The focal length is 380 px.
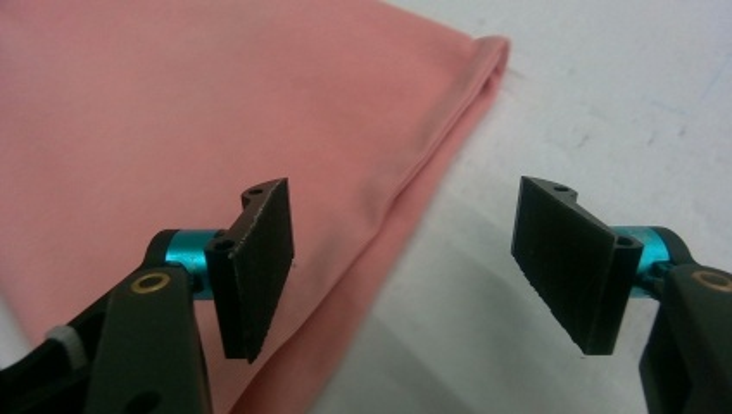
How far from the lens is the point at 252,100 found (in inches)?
6.19

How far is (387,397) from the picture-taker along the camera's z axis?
0.327ft

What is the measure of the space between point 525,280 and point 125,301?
98 mm

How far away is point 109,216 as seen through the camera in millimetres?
131

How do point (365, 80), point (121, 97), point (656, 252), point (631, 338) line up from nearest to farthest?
point (656, 252) < point (631, 338) < point (365, 80) < point (121, 97)

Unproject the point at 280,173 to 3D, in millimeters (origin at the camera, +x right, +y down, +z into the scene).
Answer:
(-31, -12, 136)

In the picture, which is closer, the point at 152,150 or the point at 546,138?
the point at 546,138

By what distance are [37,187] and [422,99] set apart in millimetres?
158

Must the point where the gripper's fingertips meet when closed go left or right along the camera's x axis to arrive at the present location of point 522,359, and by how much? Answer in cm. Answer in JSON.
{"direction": "right", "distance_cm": 3.2}

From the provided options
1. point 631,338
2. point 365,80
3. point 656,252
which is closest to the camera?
point 656,252

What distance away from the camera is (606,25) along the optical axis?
0.491 ft

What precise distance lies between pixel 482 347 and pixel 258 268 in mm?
66

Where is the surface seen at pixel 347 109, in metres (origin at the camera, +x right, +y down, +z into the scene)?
(-0.007, -0.038, 0.147)

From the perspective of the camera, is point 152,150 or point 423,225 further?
point 152,150

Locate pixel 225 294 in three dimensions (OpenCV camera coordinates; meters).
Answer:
(-0.024, 0.015, 0.065)

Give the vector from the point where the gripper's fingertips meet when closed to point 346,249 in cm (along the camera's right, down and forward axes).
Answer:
(-1.5, 0.7, 0.6)

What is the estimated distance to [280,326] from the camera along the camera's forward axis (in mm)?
95

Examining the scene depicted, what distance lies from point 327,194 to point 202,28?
0.124 meters

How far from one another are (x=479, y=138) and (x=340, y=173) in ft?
0.167

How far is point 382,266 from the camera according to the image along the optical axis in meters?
0.117

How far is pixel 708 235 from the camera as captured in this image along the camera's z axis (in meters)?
0.106

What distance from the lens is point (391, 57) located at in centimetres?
15.6

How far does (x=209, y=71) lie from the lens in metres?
0.171

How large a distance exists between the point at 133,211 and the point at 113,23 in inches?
5.49

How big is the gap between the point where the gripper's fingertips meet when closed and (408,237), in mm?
10

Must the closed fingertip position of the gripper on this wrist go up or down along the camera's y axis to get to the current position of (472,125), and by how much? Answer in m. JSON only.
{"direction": "up", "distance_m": 0.036}
